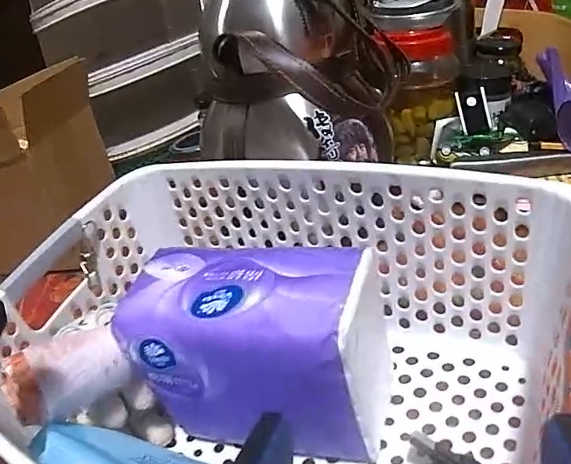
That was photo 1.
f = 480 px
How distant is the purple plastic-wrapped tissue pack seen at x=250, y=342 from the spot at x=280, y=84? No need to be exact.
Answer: 20 cm
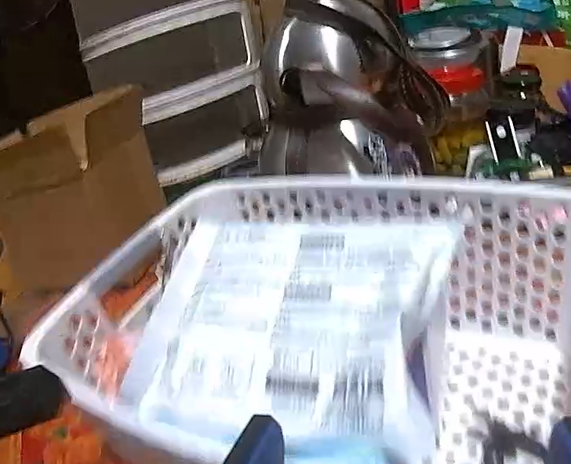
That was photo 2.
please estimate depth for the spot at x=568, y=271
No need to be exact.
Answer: 25 cm
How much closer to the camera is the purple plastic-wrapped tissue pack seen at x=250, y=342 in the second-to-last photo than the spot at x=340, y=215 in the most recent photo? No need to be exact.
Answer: 14 cm
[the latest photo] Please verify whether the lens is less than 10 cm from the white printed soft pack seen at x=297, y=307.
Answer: no
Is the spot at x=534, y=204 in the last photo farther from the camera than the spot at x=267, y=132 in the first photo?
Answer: no
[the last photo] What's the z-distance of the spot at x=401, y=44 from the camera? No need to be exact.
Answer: 34 cm
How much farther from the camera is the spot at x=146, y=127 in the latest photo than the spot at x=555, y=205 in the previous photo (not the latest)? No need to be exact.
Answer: 36 cm
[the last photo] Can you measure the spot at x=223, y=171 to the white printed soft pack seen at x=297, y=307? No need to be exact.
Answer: 42 cm
